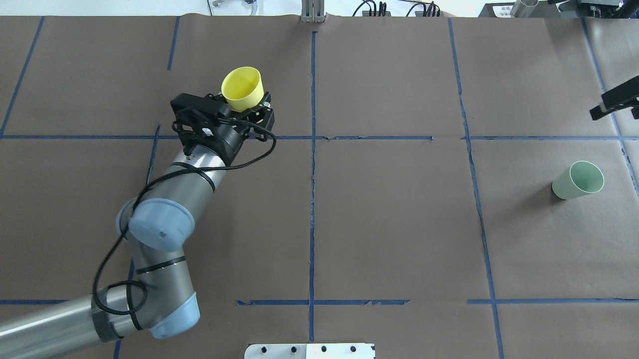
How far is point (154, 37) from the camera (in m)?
1.01
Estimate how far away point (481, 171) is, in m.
0.86
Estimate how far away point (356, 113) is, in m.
0.93
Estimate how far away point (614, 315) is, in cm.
75.7
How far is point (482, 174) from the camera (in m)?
0.86
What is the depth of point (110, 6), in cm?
119.5
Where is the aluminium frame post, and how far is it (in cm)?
(312, 11), 99.0 cm
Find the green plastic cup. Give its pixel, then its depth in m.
(583, 177), 0.821 m
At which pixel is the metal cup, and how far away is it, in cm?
(521, 9), 107.4 cm
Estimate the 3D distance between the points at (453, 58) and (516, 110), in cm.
22.3
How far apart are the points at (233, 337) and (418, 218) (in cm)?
48.6
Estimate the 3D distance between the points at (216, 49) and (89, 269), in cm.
64.7
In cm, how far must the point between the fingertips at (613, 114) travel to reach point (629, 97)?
10.7
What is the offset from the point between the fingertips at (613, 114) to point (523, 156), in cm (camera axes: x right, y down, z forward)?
-0.6, 5.7, 26.6
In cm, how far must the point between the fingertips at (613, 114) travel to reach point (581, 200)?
28.9
